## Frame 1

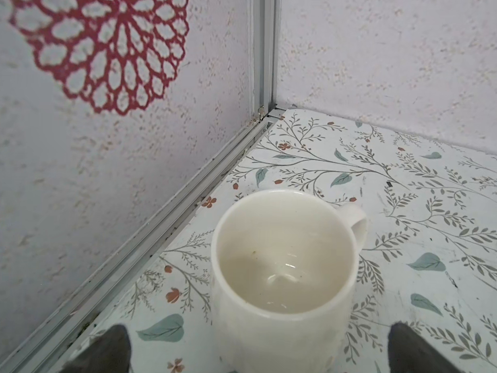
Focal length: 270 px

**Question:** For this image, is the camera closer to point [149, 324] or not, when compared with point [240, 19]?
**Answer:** yep

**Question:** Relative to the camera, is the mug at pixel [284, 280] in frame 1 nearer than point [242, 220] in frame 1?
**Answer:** nope

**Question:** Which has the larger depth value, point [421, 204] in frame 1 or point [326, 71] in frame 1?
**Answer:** point [326, 71] in frame 1

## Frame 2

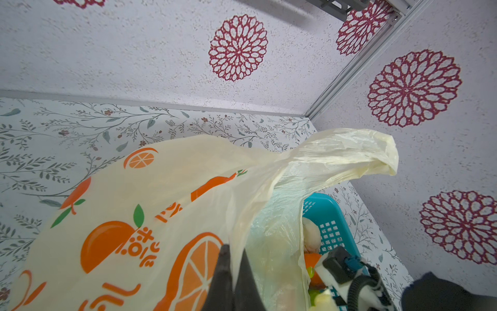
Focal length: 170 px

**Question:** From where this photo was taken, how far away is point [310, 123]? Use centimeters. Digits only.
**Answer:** 75.8

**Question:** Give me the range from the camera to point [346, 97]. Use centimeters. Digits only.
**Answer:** 69.7

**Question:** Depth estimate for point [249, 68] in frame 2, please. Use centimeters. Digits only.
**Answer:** 53.2

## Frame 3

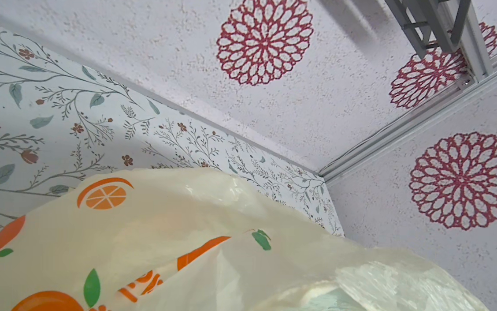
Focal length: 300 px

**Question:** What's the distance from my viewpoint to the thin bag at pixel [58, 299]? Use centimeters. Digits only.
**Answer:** 13.9

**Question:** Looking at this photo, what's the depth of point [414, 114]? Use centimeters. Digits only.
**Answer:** 79.2

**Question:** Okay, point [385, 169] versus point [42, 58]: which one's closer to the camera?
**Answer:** point [42, 58]

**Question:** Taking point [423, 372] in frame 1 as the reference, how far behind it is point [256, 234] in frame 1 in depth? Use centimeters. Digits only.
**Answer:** 10.4

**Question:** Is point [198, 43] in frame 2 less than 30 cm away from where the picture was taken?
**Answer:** nope

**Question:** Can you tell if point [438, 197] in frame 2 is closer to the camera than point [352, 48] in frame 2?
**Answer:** yep

